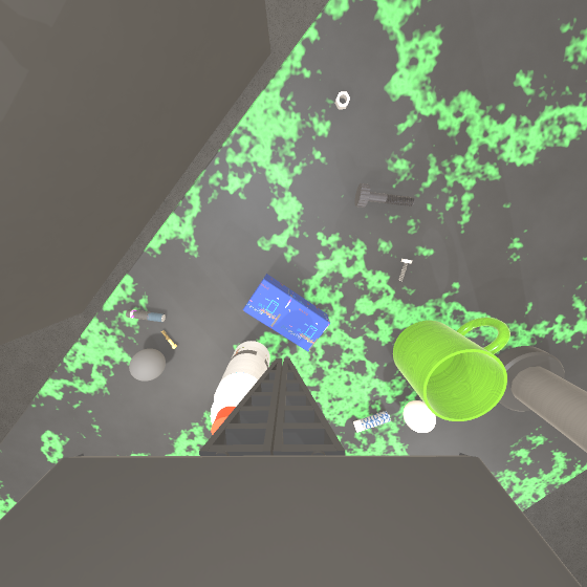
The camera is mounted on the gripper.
To center the bolt near (404, 268) on the tool axis, the gripper moves 139mm to the right and 45mm up.
The left/right displacement of the bolt near (366, 196) relative to the tool tip is 83mm to the right.
In the wrist camera image, the vertical offset of the bottle from the gripper's pointing line is 51mm down.
The gap from the gripper tips to the ball near (147, 365) is around 211mm.
For alignment with the bottle, the direction of travel is left.
Along the tool axis, the bolt near (366, 196) sits beyond the tool tip by 125mm.
Along the tool axis, the mug sits beyond the tool tip by 123mm.
The box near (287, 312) is located 112mm from the end effector's fingertips.
